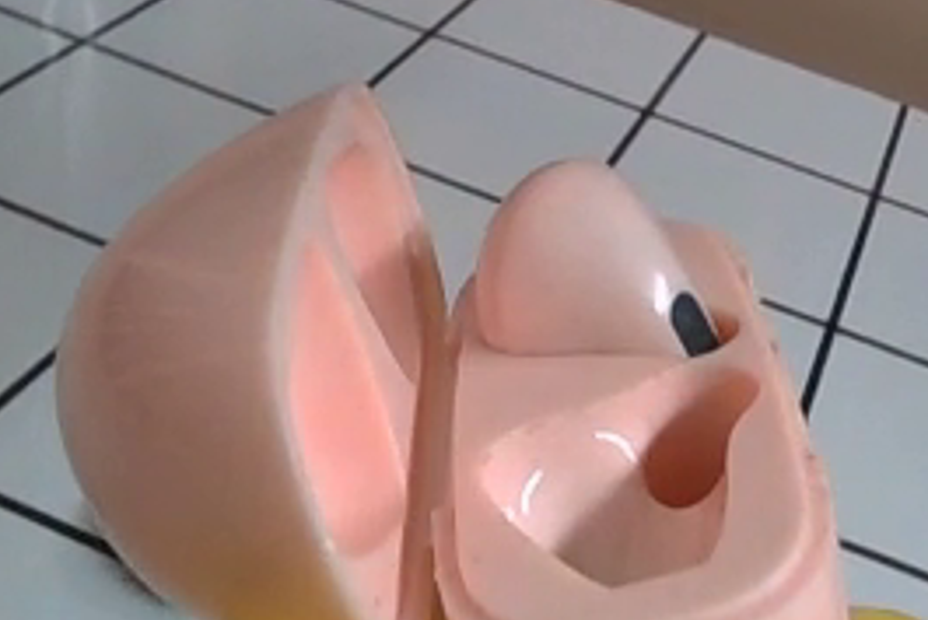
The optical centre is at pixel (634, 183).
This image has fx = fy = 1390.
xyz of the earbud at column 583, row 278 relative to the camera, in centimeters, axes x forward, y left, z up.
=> (8.4, 0.3, -0.6)
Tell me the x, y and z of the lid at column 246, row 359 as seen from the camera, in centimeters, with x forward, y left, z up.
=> (6.4, 1.8, -0.8)
